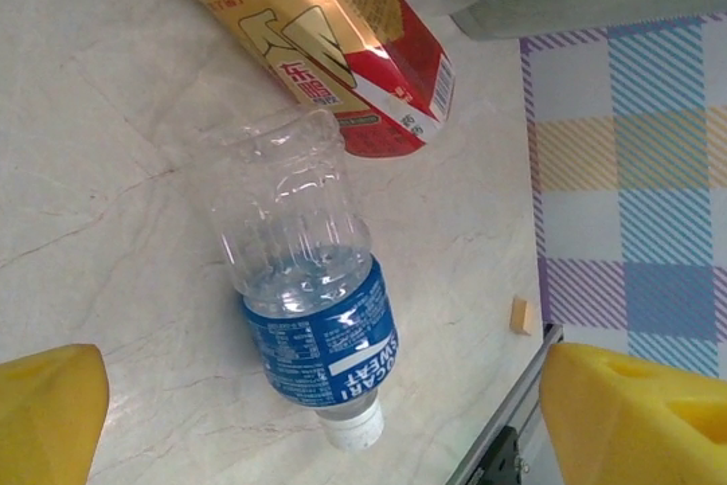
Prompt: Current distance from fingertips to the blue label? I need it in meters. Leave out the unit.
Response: 0.119

